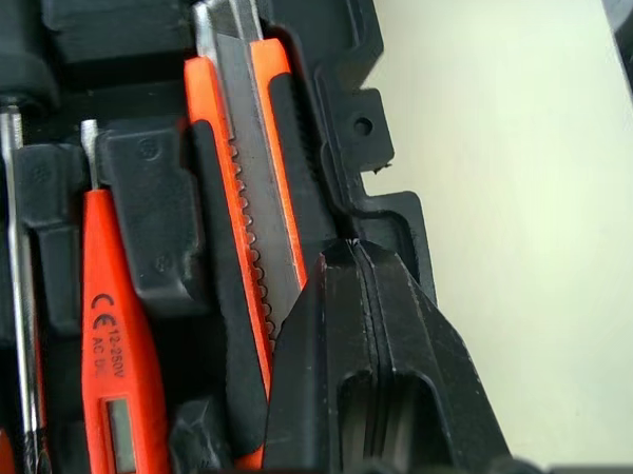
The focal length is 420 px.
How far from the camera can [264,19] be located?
0.365ft

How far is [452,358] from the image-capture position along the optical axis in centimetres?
6.2

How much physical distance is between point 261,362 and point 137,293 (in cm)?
3.4

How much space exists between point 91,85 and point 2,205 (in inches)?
1.58

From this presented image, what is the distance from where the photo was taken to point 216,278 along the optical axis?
0.10 metres

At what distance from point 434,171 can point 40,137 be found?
4.45 inches

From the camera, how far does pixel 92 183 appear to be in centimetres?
10.3

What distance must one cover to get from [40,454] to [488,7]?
0.18 meters

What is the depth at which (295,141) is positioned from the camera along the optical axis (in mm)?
107

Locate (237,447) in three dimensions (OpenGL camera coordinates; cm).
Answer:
(-1.9, -5.1, -10.2)

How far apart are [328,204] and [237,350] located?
43mm

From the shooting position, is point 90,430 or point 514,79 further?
point 514,79

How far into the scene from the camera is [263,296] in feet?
0.34

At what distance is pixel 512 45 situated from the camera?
0.14 meters

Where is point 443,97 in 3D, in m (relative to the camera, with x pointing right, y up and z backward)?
(0.041, 0.045, -0.135)

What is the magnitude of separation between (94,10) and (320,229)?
0.264 ft

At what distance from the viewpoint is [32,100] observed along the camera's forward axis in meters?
0.10

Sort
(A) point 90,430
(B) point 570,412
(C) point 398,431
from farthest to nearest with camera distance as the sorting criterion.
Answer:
(B) point 570,412 → (A) point 90,430 → (C) point 398,431

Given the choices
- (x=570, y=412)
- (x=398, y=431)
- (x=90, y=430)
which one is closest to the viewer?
(x=398, y=431)

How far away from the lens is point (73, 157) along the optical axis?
101mm

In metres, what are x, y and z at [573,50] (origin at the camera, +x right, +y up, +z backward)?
(0.088, 0.064, -0.141)

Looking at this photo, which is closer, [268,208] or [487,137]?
[268,208]

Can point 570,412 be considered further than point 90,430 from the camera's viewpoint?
Yes
